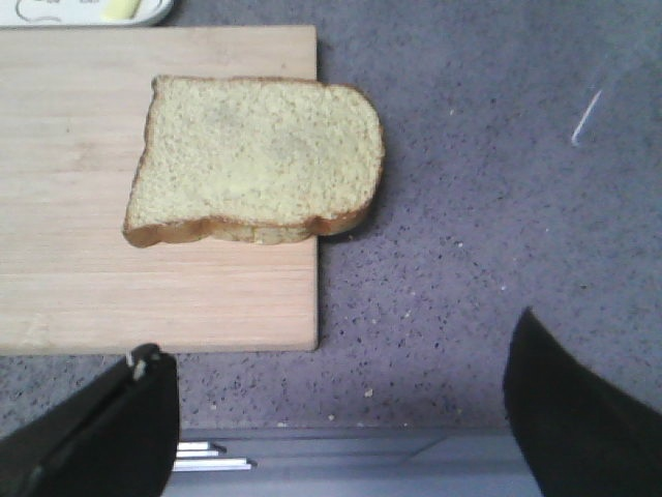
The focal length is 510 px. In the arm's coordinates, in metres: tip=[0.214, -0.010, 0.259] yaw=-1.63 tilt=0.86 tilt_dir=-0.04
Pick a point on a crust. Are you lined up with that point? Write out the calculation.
Crust: pixel (189, 230)
Going straight down, the gripper lands at: (349, 452)
Gap right in the picture: about -0.084 m
Gap up in the picture: about 0.111 m
Picture right, in the arm's axes = (cos(yaw), sin(yaw)) = (cos(-1.63), sin(-1.63)) = (-0.059, -0.998)
Picture up, in the arm's axes = (-sin(yaw), cos(yaw)) = (0.998, -0.059)
Move = gap right * picture right + gap up * picture up = -0.084 * (-0.059, -0.998) + 0.111 * (0.998, -0.059) = (0.116, 0.077) m
New position = tip + move = (0.214, -0.010) + (0.116, 0.077) = (0.330, 0.067) m
Length of the move = sqrt(0.116^2 + 0.077^2) = 0.139 m
Lined up (within 0.02 m)? 0.139 >= 0.02, so no
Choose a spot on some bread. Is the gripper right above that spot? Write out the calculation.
Bread: pixel (251, 159)
Going straight down, the gripper lands at: (349, 452)
Gap right in the picture: about -0.051 m
Gap up in the picture: about 0.153 m
Picture right, in the arm's axes = (cos(yaw), sin(yaw)) = (cos(-1.63), sin(-1.63)) = (-0.059, -0.998)
Picture up, in the arm's axes = (-sin(yaw), cos(yaw)) = (0.998, -0.059)
Move = gap right * picture right + gap up * picture up = -0.051 * (-0.059, -0.998) + 0.153 * (0.998, -0.059) = (0.156, 0.042) m
New position = tip + move = (0.214, -0.010) + (0.156, 0.042) = (0.370, 0.032) m
Length of the move = sqrt(0.156^2 + 0.042^2) = 0.162 m
Lined up (within 0.02 m)? 0.162 >= 0.02, so no
